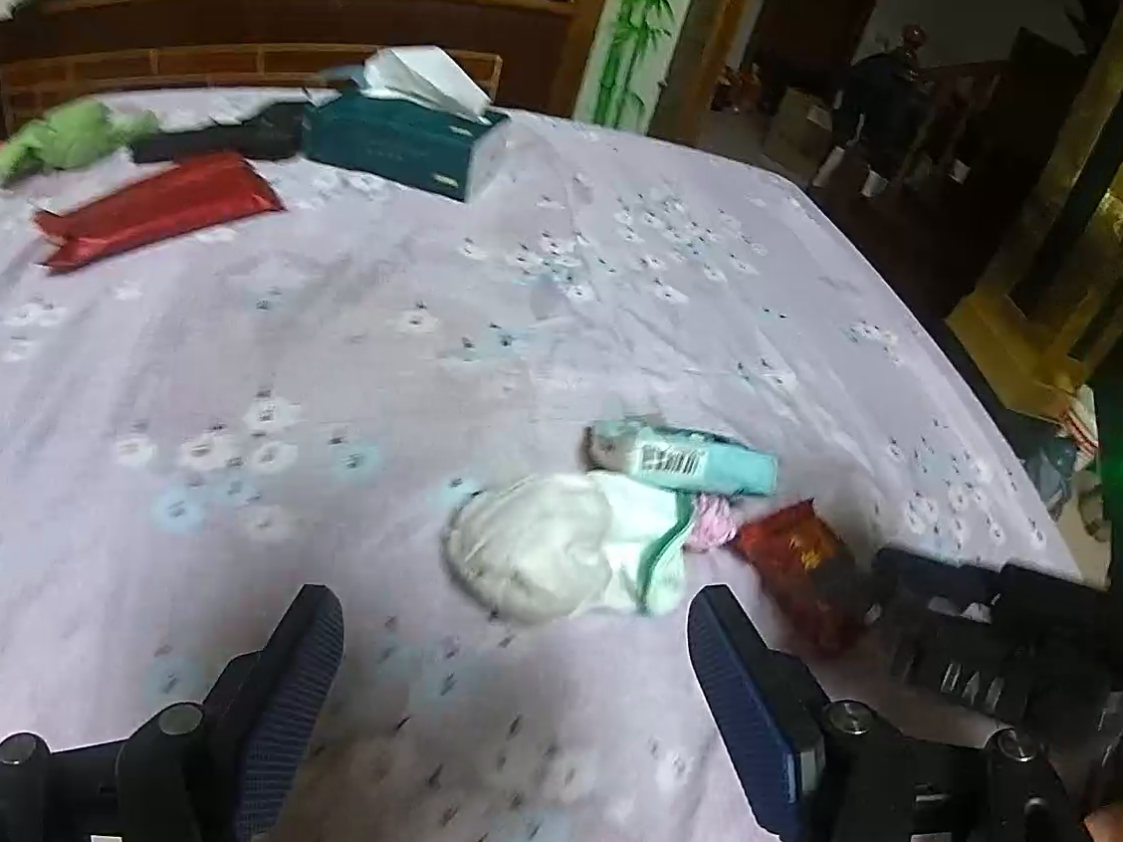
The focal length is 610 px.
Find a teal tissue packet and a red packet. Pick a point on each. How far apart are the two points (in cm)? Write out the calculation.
Teal tissue packet: pixel (650, 452), depth ~ 24.5 cm
Red packet: pixel (219, 187), depth ~ 36.9 cm
Difference across the image ~ 31.9 cm
Depth difference = 36.9 - 24.5 = 12.4 cm
Distance = sqrt(difference across the image**2 + depth difference**2) = sqrt(31.9**2 + 12.4**2) = 34.2 cm
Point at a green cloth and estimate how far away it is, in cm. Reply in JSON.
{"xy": [75, 133], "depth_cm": 36.6}
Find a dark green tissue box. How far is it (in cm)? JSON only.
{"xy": [407, 142], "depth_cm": 42.0}
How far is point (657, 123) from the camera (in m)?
1.133
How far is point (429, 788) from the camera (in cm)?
17.7
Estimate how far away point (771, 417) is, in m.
0.343
